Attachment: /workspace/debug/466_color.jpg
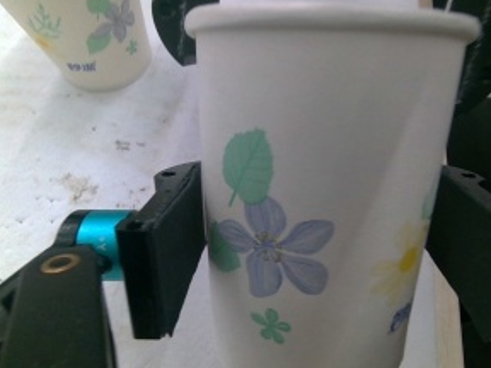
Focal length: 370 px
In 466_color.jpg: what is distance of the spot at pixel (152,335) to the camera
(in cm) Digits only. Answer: 7.5
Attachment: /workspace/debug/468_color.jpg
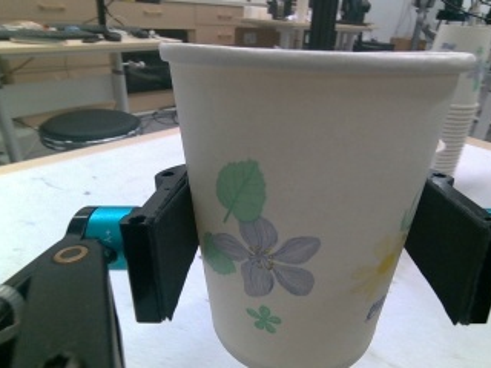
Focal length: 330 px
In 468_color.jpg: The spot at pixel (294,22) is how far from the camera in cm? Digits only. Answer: 216.5
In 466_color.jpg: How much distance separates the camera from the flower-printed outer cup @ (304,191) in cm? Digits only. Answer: 6.2
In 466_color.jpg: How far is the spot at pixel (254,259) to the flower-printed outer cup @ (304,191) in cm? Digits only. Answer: 1.9
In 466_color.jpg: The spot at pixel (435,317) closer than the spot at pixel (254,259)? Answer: no
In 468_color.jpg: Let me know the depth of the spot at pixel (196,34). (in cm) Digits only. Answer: 268.6
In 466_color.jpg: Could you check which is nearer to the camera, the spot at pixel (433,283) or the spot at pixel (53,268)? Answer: spot at pixel (53,268)
